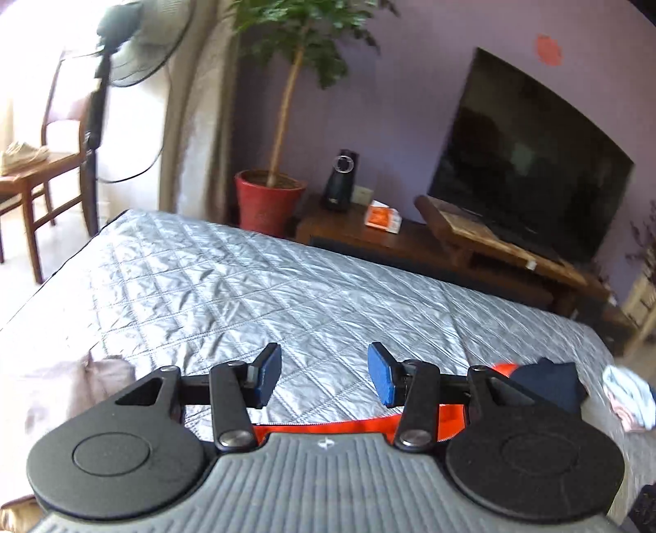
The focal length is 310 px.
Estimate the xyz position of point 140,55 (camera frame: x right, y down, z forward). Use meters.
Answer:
(-0.569, -0.667, 0.604)

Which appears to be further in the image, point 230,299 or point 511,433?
point 230,299

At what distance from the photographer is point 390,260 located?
1.001 meters

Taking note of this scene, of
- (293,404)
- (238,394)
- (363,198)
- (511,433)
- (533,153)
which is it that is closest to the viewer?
(511,433)

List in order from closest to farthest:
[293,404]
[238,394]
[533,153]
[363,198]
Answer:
[238,394] → [293,404] → [533,153] → [363,198]

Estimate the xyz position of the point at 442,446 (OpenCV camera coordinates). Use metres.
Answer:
(0.026, 0.039, 0.057)

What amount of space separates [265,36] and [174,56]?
1.021 ft

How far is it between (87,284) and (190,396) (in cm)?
39.7

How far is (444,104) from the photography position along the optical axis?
3.513 feet

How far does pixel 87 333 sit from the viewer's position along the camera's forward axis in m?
0.278

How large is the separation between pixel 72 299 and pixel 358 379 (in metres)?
0.405

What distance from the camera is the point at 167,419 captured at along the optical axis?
0.061 m

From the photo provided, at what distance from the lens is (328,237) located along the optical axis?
974mm

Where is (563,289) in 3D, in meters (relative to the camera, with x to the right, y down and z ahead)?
(1.081, 0.071, 1.060)

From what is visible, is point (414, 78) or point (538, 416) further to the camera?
point (414, 78)

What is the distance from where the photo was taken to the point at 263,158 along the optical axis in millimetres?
1163

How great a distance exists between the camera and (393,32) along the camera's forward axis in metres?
0.926

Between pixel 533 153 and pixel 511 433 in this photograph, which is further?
pixel 533 153

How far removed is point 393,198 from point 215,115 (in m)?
0.846

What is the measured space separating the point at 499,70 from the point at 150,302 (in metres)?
1.203

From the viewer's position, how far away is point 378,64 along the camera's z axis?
39.96 inches

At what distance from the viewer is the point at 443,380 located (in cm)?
9.2

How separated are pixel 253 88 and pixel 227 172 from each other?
36.6cm
